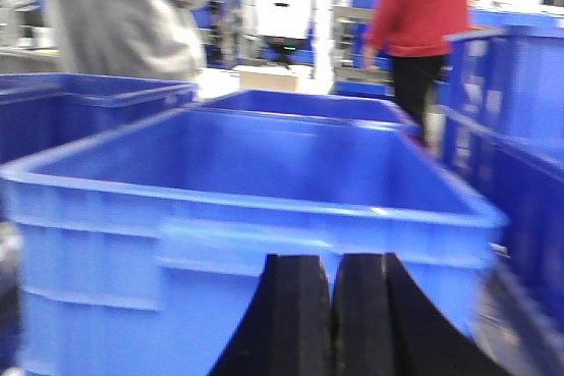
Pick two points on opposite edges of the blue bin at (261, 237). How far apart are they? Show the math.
True size: about 35.1 cm
Opposite edges: (23, 301), (463, 183)
Size in the image = sqrt((463 - 23)^2 + (301 - 183)^2) = 456 px
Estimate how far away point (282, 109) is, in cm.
101.4
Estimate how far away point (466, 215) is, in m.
0.377
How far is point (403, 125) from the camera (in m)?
0.735
